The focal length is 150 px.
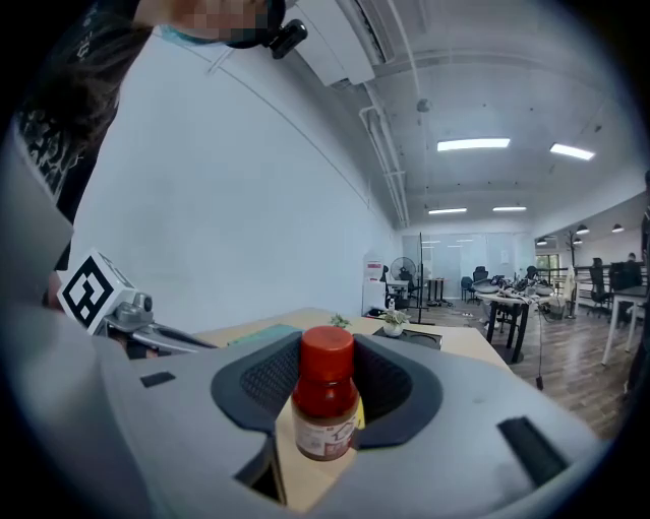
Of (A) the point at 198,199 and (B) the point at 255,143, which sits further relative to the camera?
(B) the point at 255,143

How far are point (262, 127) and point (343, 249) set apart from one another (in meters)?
1.38

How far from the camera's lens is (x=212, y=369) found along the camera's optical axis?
0.05 metres

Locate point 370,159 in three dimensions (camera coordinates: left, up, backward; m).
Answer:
(-1.020, 2.226, -2.981)

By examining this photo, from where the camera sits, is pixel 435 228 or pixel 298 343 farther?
pixel 435 228

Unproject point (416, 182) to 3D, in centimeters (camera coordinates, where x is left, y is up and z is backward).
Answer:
(-287.6, 242.4, -407.8)

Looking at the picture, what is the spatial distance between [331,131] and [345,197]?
3.013 feet

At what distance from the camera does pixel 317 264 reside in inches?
51.36

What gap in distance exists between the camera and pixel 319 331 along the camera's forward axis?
0.334 feet

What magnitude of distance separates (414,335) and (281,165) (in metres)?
1.21

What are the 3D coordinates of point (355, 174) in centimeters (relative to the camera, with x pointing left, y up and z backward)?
(-49.8, 139.8, -228.4)

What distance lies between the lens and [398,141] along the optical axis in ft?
8.56

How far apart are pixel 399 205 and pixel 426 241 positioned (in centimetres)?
201.0

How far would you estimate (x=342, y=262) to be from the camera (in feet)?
5.63

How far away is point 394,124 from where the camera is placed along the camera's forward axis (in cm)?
215.2

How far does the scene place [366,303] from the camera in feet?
7.37

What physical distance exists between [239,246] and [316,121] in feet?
5.43

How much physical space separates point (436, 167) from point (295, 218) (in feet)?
14.41

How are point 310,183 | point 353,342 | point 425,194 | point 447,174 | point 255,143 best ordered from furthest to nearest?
point 425,194 → point 447,174 → point 310,183 → point 255,143 → point 353,342

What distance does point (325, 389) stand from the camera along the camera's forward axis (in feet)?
0.27

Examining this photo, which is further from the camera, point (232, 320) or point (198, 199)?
point (232, 320)

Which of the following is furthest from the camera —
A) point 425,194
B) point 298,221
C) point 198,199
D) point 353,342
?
point 425,194

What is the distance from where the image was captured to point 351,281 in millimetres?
1941
